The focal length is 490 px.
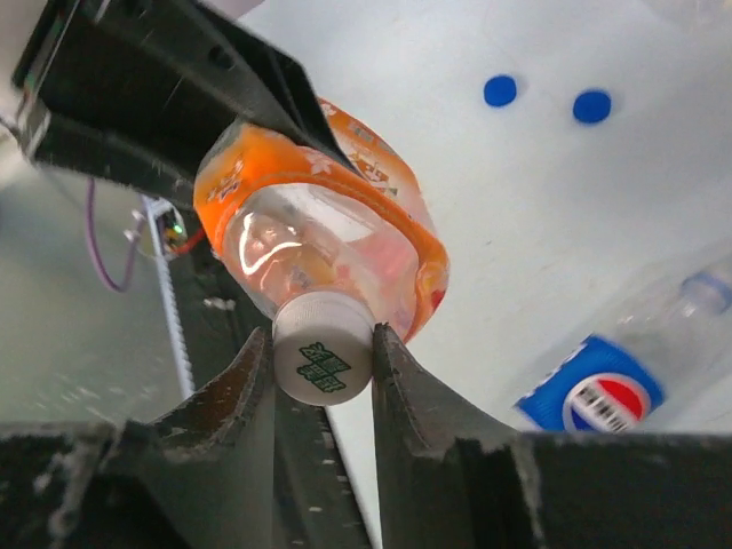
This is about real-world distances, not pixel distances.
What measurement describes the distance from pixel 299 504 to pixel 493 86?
42.6 cm

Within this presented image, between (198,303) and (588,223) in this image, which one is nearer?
(588,223)

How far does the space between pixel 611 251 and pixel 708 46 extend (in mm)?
206

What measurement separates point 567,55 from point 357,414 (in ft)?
1.28

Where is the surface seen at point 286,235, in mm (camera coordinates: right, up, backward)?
(-26, 13, -158)

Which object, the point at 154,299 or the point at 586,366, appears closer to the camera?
the point at 586,366

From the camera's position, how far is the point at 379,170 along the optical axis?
0.21 metres

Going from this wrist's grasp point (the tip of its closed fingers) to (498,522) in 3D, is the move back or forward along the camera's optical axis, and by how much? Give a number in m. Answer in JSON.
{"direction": "back", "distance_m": 0.111}

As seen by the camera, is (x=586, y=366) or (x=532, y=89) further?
(x=532, y=89)

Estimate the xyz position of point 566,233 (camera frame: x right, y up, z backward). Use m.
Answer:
(0.166, 0.034, -0.422)

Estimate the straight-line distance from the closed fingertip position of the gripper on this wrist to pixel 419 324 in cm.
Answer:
5.3

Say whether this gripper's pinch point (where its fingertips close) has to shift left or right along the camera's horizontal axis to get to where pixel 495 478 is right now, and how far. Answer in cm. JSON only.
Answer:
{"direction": "right", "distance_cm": 2.2}

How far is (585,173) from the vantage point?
0.44 m

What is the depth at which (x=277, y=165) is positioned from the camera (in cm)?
16.5

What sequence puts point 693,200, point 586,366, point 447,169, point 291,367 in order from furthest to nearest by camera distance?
point 447,169 → point 693,200 → point 586,366 → point 291,367

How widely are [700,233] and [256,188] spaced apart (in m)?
0.37

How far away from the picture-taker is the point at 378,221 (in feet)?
0.56

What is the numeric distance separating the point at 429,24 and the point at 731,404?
45.4 centimetres

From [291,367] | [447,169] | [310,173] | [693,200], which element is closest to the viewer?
[291,367]

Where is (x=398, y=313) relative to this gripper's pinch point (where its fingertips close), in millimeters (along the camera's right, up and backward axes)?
(23, 4, -27)

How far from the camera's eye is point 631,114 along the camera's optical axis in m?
0.44

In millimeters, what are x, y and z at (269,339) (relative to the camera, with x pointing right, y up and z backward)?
(-26, -17, -128)

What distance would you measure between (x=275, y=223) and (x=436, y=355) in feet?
0.94

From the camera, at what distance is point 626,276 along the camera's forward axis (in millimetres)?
396

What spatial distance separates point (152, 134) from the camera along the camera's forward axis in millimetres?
203

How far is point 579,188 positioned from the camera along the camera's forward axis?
1.419ft

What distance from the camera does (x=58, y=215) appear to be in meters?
0.65
